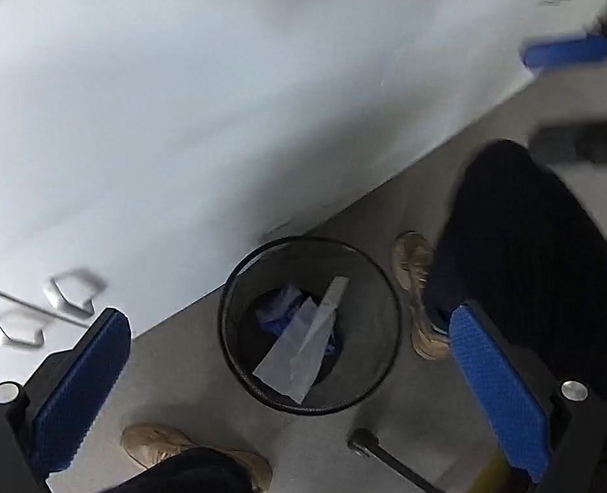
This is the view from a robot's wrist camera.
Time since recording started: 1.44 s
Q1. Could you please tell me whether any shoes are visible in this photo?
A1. Yes, there are shoes visible in the photo.

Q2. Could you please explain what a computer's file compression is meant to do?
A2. File compression reduces the amount of storage space that data takes up.

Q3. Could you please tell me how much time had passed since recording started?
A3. 1.44 seconds had passed since recording started.

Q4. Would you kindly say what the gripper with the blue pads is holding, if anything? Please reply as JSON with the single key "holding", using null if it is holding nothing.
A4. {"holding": null}

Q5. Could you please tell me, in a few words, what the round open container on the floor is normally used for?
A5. Holding trash

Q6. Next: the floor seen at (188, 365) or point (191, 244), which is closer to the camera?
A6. Point (191, 244), by the look of it.

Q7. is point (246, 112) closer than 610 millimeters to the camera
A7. Yes

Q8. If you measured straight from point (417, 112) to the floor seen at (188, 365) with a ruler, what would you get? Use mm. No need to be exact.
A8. My estimate is 618 millimeters.

